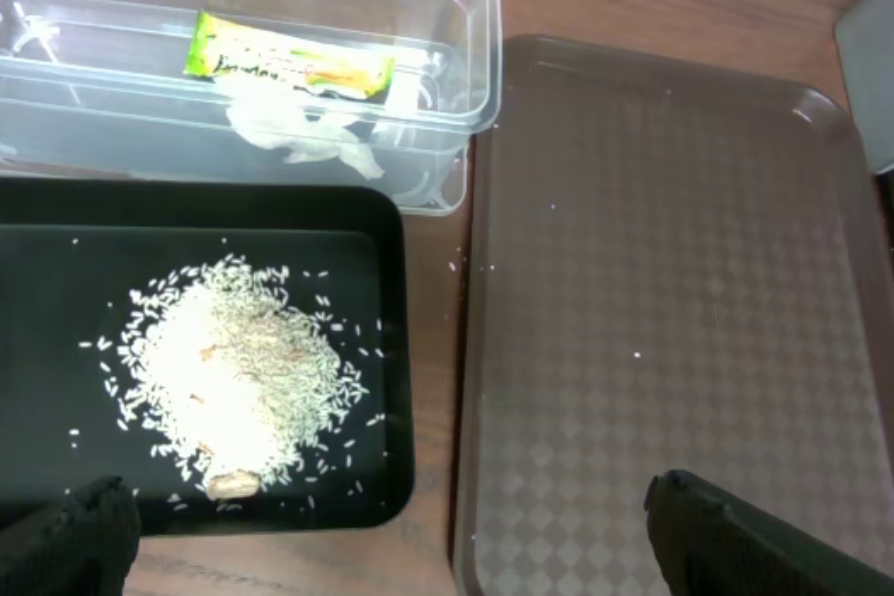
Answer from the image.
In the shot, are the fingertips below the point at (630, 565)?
no
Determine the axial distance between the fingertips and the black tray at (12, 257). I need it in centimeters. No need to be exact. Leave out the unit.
23
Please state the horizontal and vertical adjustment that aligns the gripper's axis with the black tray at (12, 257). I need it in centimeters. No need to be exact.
left: 22, down: 4
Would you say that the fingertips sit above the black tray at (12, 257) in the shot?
no
